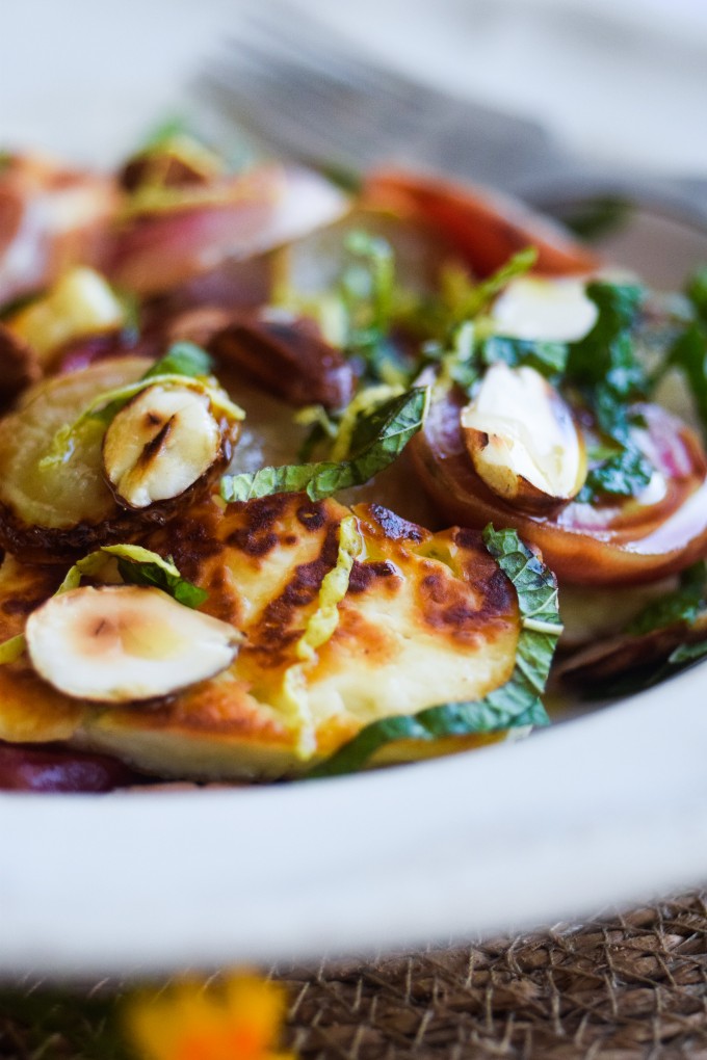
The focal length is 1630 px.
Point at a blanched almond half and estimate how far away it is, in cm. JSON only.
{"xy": [125, 642], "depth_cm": 12.6}
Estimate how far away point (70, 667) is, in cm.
12.4
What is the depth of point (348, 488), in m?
0.14
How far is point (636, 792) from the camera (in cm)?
11.4
